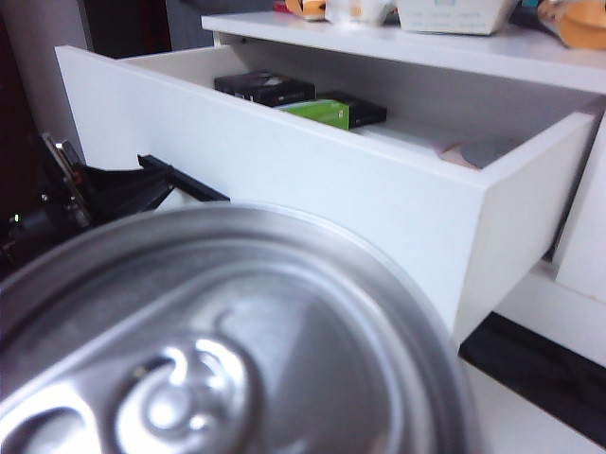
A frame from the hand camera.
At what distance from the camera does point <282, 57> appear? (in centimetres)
74.1cm
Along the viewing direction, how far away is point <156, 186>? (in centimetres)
39.7cm
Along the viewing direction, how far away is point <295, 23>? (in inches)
25.3in
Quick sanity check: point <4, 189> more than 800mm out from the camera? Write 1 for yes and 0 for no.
1
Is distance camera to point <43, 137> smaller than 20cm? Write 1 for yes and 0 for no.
0
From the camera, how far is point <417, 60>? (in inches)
18.5in
